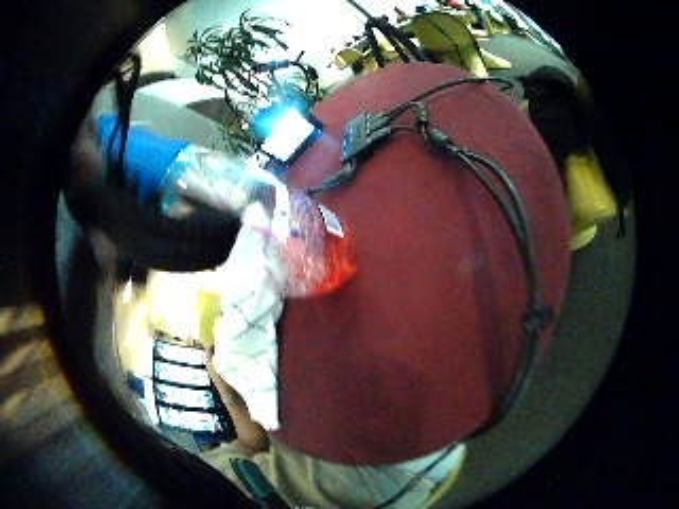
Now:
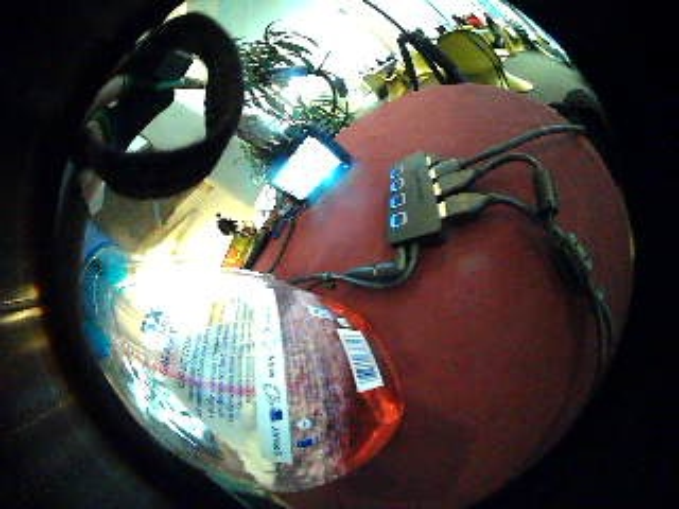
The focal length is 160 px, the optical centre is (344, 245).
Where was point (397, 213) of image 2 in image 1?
[346, 147]
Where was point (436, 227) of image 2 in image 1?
[363, 147]
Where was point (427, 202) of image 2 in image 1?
[362, 137]
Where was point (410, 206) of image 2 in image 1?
[353, 142]
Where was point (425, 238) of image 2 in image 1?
[359, 154]
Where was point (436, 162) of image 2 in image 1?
[369, 116]
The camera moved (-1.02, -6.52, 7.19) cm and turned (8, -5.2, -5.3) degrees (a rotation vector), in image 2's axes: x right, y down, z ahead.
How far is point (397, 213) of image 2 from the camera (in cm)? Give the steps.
In image 1: (346, 147)
Lens distortion: too large to triangulate
Depth by eye ≈ 10.5 cm
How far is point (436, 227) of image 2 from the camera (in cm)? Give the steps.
In image 1: (363, 147)
Lens distortion: too large to triangulate
Depth by eye ≈ 8.1 cm
